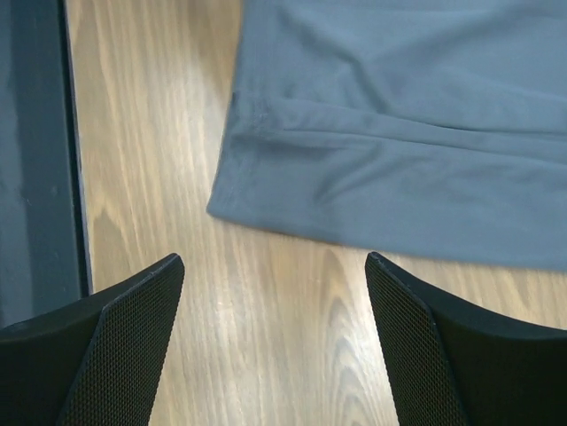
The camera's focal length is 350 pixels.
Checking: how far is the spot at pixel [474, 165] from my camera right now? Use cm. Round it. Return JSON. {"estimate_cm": 25}
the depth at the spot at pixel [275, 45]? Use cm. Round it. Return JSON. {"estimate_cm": 26}
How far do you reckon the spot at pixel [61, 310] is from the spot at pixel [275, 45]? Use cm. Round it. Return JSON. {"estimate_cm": 24}
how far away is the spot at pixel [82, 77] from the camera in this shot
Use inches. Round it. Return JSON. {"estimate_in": 11}
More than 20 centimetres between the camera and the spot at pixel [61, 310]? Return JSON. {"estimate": false}
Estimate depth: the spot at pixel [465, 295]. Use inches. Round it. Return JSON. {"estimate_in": 10}
